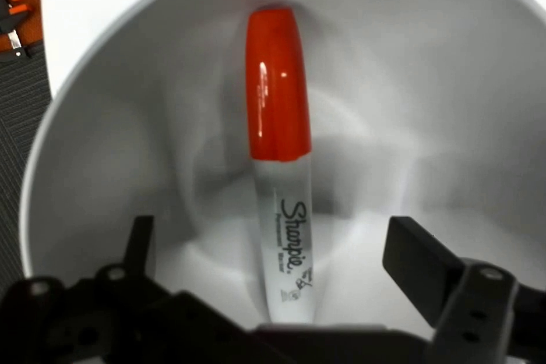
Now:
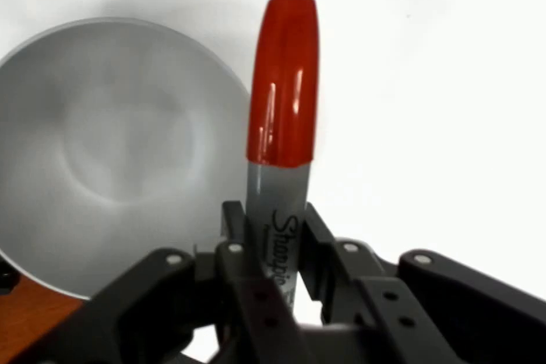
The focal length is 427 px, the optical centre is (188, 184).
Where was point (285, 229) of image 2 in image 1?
moved
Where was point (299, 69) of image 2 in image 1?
moved
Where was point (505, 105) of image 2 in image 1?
out of view
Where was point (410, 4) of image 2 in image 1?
out of view
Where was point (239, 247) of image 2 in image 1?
on the gripper
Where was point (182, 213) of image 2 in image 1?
[366, 295]
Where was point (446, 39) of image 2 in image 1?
out of view
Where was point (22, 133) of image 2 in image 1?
[120, 171]
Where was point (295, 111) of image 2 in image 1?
moved
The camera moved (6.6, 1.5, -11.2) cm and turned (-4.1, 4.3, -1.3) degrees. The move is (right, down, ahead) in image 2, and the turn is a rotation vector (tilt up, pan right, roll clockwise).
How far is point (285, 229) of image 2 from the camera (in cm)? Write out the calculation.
In image 1: it moved, so can't triangulate
Estimated depth: about 14.8 cm
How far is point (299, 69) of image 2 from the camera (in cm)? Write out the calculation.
In image 1: it moved, so can't triangulate
Estimated depth: about 13.1 cm
